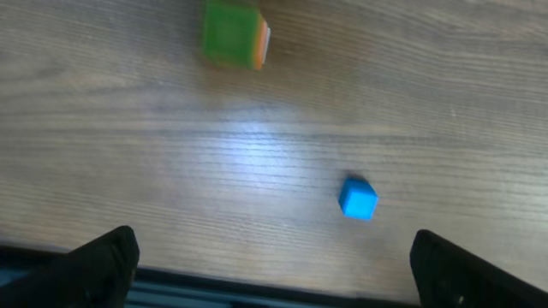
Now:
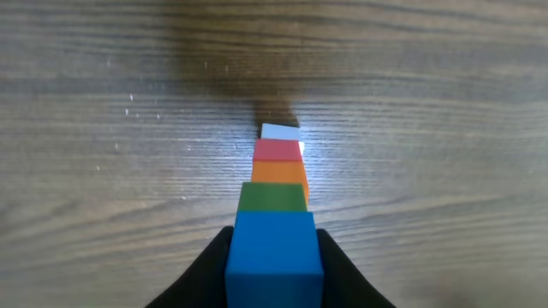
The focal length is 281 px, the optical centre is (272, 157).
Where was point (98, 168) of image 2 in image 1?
[90, 37]
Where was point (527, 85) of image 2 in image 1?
[453, 34]
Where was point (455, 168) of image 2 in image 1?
[393, 99]
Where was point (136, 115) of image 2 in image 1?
out of view
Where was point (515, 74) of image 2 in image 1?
[444, 23]
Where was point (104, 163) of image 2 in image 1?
[97, 34]
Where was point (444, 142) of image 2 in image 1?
[386, 73]
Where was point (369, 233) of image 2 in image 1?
[316, 151]
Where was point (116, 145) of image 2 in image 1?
[111, 18]
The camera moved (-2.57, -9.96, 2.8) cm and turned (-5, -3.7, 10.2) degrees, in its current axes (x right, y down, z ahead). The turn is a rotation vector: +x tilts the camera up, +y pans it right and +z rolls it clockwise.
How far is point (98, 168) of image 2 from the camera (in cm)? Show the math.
Same point in image 1: (90, 37)
Lens distortion: small
Corrected for the turn = (90, 37) rotated by (5, 3.7, -10.2) degrees = (89, 46)
Disparity in y = 46 - 168 = -122 px
Pixels from centre = 46 - 157 = -111 px
Depth = (focal length · move down - pixels from centre · move ahead) / disparity = (281 · (-9.96) - (-111) · 2.8) / (-122) = (-2798.76 - (-310.8)) / (-122) = -2487.96 / (-122) = 20.4 cm
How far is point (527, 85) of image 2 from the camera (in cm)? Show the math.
Same point in image 1: (453, 34)
Lens distortion: small
Corrected for the turn = (453, 34) rotated by (5, 3.7, -10.2) degrees = (460, -38)
Disparity in y = -38 - 85 = -123 px
Pixels from centre = -38 - 157 = -195 px
Depth = (focal length · move down - pixels from centre · move ahead) / disparity = (281 · (-9.96) - (-195) · 2.8) / (-123) = (-2798.76 - (-546)) / (-123) = -2252.76 / (-123) = 18.3 cm
